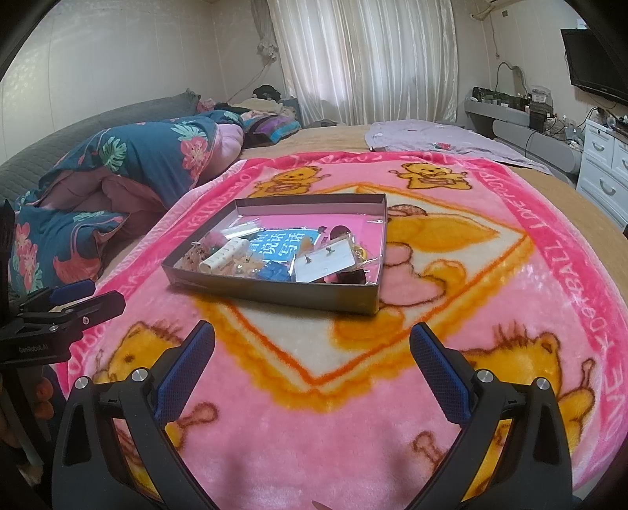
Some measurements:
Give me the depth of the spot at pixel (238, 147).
approximately 38 inches

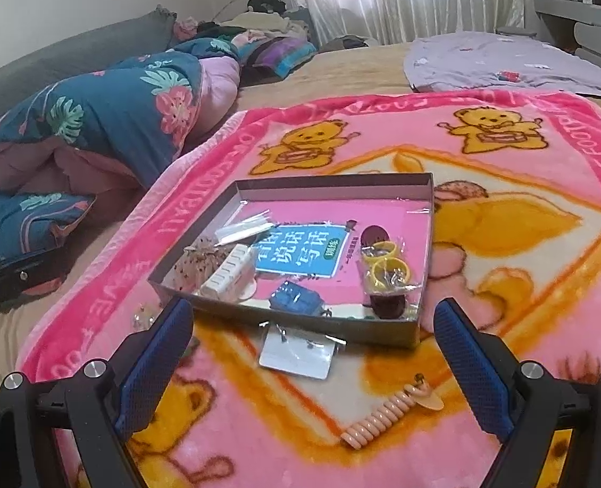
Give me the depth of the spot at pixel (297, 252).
approximately 15 inches

